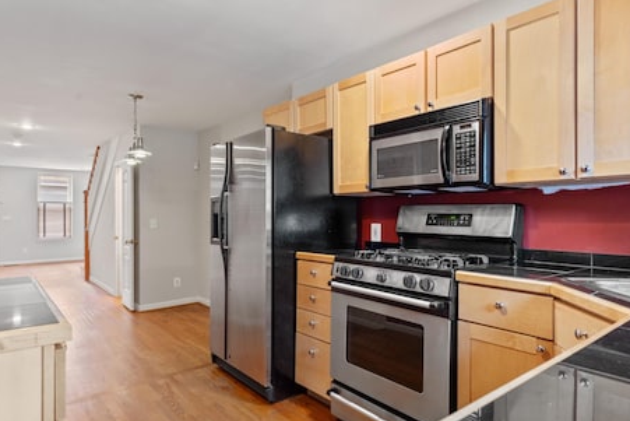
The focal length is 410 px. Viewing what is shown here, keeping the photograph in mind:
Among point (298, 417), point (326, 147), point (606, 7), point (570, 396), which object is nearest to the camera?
point (570, 396)

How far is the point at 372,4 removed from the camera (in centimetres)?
231

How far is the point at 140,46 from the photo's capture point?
2.90 metres

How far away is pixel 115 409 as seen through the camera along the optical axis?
260 cm

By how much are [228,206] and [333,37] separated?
1398mm

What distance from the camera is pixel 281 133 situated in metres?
2.72

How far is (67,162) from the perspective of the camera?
913 centimetres

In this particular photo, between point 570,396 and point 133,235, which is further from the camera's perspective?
point 133,235

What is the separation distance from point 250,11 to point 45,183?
9.78 meters

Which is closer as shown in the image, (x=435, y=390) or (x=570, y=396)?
(x=570, y=396)

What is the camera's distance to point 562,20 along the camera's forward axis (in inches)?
69.1

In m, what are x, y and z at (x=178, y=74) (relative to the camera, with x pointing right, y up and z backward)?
(-1.13, 1.12, -3.45)

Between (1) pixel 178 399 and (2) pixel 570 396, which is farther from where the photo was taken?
(1) pixel 178 399

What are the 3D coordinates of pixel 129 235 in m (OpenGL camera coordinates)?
(-2.42, -0.33, -5.39)

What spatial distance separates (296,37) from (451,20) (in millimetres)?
992

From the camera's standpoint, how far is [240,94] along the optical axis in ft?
13.2

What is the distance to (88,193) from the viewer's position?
7.67 m

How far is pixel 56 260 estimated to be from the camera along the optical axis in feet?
33.7

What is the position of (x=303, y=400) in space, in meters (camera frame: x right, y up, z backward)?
(-0.07, -1.29, -2.73)

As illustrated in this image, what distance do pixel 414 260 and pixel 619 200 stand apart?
100 cm

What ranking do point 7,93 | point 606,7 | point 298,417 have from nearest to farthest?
1. point 606,7
2. point 298,417
3. point 7,93

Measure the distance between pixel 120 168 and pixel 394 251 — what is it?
14.9 ft

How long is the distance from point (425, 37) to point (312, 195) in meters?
1.26
